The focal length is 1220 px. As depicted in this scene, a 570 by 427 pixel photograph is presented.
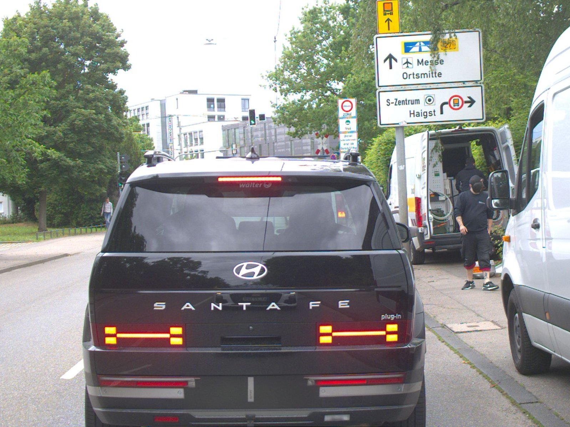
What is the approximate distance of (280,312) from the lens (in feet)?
19.1

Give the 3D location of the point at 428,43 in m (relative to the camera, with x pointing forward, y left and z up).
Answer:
(22.82, -2.68, 3.17)

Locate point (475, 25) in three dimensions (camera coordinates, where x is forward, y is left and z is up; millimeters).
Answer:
(24877, -3891, 3826)

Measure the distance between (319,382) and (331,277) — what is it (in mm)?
517

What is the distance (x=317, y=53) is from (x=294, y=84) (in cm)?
218

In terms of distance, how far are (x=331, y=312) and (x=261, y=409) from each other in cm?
59

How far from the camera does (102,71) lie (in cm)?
5928

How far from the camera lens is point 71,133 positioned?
57745mm

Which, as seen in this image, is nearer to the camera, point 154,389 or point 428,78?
point 154,389

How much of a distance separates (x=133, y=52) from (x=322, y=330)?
5449 centimetres

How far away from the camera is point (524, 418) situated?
8.20 metres

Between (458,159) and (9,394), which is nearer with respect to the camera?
(9,394)

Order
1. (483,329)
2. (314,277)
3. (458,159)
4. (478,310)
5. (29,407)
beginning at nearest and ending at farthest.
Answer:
1. (314,277)
2. (29,407)
3. (483,329)
4. (478,310)
5. (458,159)

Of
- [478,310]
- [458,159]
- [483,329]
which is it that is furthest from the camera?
[458,159]

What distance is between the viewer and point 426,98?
22.9 meters

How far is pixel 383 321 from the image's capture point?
20.0ft

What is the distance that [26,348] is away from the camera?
1243 centimetres

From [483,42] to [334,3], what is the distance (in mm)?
41081

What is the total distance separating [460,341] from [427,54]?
11.3 m

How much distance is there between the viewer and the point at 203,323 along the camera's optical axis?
6.02 meters

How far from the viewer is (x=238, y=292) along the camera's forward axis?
5903 mm

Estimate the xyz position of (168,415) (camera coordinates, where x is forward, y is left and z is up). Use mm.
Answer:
(6007, 571, -986)

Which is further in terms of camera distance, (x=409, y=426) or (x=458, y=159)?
(x=458, y=159)
